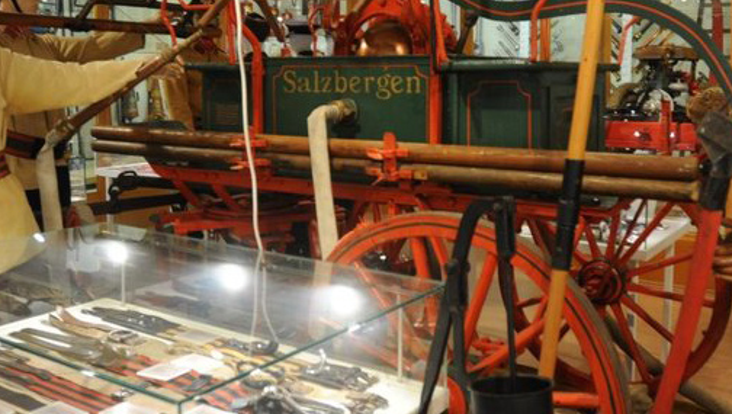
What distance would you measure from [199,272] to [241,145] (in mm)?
858

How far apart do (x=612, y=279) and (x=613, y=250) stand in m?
0.35

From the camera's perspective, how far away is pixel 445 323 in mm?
1717

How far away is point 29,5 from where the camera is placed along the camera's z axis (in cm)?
404

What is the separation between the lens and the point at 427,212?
8.38 ft

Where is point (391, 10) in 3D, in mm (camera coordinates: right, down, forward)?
(95, -706, 3097)

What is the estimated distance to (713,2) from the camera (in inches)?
217

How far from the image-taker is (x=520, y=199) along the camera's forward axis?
272 centimetres

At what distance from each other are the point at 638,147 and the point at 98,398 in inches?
85.7

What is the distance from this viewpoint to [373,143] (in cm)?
283

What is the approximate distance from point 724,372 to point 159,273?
10.6 ft

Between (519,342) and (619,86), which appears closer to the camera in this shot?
(519,342)

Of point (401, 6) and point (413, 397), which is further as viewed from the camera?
point (401, 6)

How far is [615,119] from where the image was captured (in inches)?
132

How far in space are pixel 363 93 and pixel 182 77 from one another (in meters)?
1.21

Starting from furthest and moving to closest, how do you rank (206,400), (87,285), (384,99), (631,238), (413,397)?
(631,238)
(384,99)
(87,285)
(413,397)
(206,400)

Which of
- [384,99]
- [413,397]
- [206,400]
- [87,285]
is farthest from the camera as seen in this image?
[384,99]

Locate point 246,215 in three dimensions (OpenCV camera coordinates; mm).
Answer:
(-539, 39, 3958)

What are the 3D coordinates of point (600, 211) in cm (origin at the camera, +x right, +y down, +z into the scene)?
(77, 1, 278)

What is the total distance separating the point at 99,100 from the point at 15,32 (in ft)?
3.78

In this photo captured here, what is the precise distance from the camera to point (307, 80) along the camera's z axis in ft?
10.5

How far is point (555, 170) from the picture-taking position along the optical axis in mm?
2458

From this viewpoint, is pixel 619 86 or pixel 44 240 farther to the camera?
pixel 619 86
